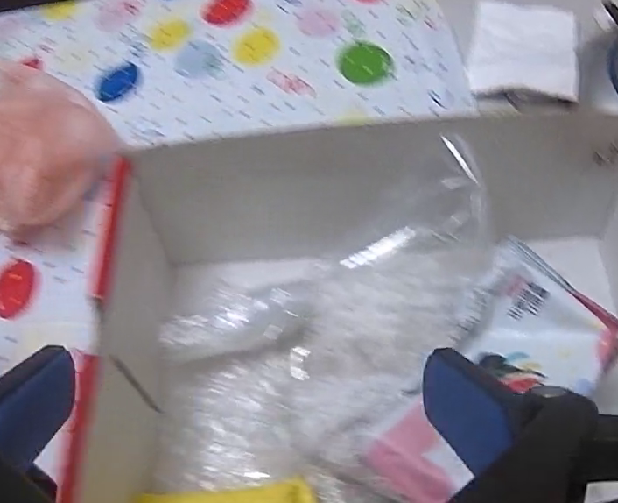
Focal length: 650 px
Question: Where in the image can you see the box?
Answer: (x=354, y=167)

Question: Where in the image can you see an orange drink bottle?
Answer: I'd need a view that shows the orange drink bottle, and this one doesn't.

